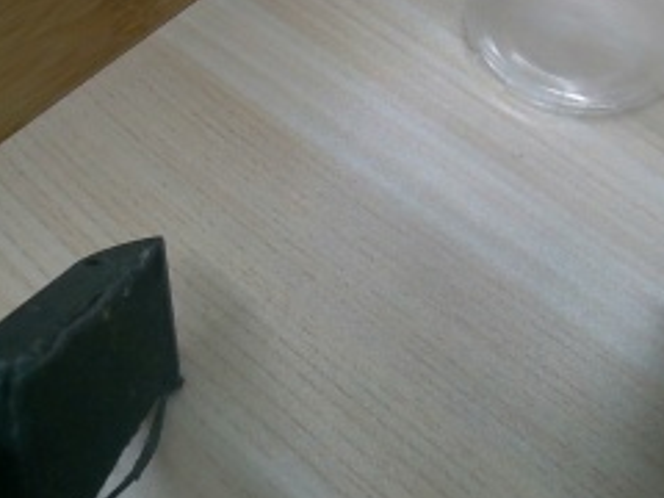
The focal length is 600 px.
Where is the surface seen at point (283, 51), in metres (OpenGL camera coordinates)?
(-0.010, 0.043, -0.130)

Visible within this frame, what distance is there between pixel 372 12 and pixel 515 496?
0.102 metres

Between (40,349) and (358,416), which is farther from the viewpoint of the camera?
(358,416)

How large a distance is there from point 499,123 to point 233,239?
0.057 metres

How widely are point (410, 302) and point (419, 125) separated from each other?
38 millimetres

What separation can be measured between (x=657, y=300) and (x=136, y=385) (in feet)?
0.266

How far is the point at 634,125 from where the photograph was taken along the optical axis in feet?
0.375

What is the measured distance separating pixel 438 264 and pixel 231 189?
0.137ft

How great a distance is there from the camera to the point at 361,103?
12.2 centimetres

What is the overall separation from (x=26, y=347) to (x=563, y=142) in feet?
0.318

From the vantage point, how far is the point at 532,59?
0.366 feet

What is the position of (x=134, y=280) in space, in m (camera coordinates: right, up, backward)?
(-0.023, -0.004, -0.074)

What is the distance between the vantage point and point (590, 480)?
87mm

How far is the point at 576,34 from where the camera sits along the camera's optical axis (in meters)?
0.100

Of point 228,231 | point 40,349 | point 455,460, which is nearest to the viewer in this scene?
point 40,349

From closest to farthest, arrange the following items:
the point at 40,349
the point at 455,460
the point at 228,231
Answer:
the point at 40,349, the point at 455,460, the point at 228,231

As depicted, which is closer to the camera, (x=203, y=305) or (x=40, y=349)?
(x=40, y=349)

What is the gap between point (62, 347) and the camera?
2.40 inches

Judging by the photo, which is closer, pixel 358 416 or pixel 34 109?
pixel 358 416

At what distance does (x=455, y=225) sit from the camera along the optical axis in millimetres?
108

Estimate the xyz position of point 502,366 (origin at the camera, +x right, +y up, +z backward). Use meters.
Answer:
(0.028, -0.019, -0.096)

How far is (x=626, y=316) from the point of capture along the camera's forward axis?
0.315ft

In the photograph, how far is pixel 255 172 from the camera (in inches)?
4.61
